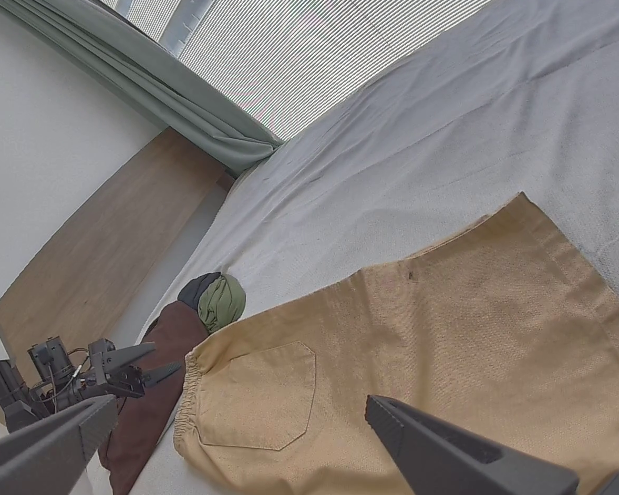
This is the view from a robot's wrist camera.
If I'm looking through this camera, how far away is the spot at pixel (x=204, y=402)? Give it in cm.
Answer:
30.0 centimetres
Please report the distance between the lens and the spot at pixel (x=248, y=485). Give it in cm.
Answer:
18.2 centimetres
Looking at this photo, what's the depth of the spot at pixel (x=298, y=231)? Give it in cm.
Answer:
53.9 centimetres
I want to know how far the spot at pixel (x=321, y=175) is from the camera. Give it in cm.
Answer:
64.4 centimetres
